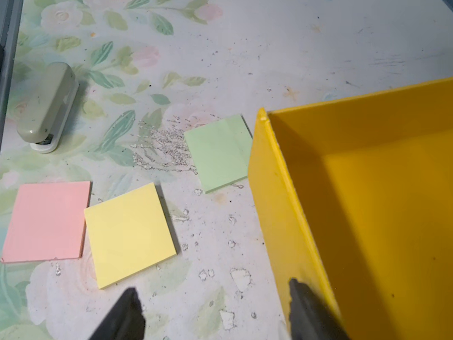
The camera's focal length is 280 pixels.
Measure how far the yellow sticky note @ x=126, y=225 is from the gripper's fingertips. It's 0.222 m.
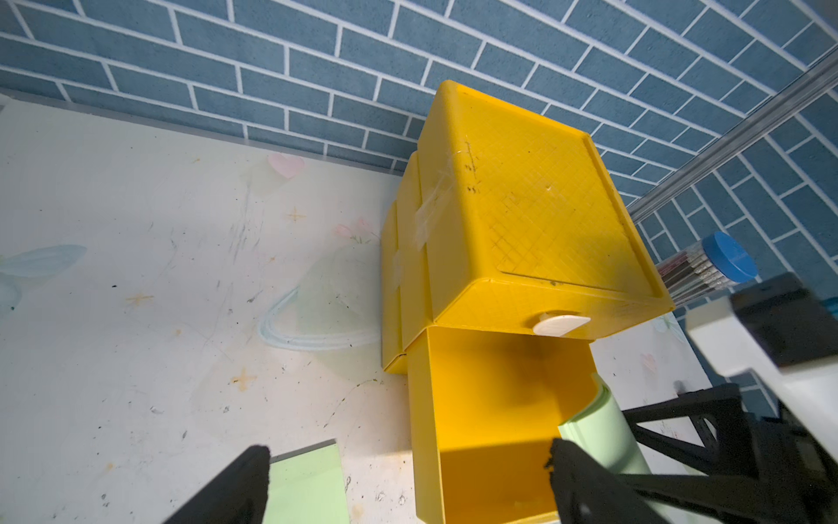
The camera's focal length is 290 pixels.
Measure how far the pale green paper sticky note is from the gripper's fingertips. It's 0.254 m.
